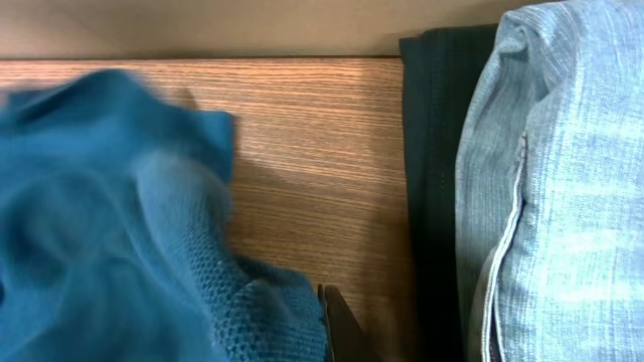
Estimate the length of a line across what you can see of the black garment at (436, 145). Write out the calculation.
True size ~ 17.8 cm
Opposite edges: (419, 320), (448, 28)
Size in pixels = sqrt((448 - 419)**2 + (320 - 28)**2) = 293 px
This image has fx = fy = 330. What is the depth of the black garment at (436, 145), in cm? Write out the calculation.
Depth = focal length * true size / size in pixels = 330 * 17.8 / 293 = 20.0 cm
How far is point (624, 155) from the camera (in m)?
0.136
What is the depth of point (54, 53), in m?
0.280
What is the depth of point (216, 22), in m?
0.216
